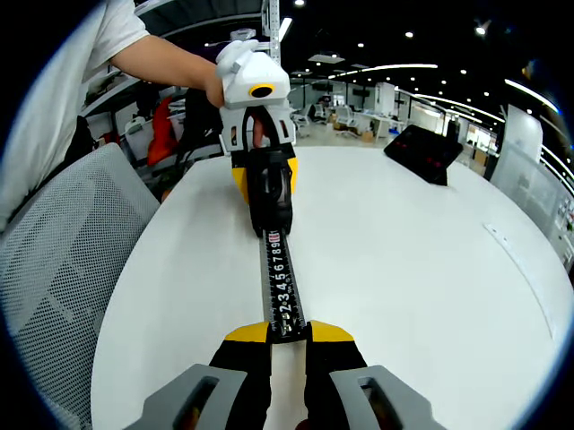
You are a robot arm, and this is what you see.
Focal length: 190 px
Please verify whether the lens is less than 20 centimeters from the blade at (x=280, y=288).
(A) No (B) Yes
(B) Yes

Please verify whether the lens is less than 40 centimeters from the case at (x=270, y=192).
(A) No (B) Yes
(B) Yes

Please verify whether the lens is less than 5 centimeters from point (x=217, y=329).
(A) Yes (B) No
(B) No

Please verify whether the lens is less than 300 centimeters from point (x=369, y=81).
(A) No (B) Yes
(A) No

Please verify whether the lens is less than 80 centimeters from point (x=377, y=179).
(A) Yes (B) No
(A) Yes

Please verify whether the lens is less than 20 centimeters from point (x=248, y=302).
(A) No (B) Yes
(B) Yes

